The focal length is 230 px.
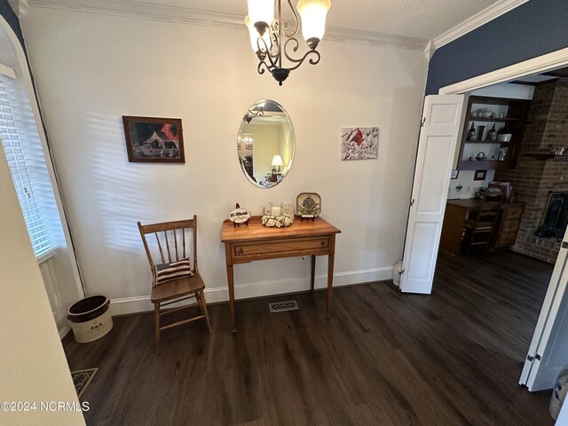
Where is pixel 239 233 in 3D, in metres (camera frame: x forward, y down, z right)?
(1.98, 0.18, -0.39)

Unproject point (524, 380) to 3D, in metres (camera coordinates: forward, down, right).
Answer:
(1.59, 1.17, 1.68)

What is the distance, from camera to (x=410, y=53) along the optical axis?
7.88 ft

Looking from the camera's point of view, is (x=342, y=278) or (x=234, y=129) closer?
(x=234, y=129)

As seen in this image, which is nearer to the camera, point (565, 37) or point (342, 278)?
point (565, 37)

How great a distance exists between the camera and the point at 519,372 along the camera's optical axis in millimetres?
1709

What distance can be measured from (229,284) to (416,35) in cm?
301

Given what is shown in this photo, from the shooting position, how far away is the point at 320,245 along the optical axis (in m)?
2.10

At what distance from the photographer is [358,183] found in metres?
2.58

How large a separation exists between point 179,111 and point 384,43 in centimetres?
213

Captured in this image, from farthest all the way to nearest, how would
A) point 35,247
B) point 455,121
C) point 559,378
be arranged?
point 455,121 → point 35,247 → point 559,378

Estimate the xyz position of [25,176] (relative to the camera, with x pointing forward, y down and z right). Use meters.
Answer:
(1.78, -0.29, -2.02)

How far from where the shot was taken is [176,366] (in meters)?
1.75

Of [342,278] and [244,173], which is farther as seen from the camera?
[342,278]

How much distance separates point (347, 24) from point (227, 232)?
2177mm

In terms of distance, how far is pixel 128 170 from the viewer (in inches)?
80.6

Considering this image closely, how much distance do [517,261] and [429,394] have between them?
3.27 metres

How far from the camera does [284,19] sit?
1986 mm

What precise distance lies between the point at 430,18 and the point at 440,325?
280 centimetres

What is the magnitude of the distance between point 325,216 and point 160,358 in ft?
6.51

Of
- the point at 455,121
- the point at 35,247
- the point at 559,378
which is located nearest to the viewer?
the point at 559,378

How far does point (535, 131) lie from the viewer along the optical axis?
11.7ft

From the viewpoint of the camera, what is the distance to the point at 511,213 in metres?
3.65
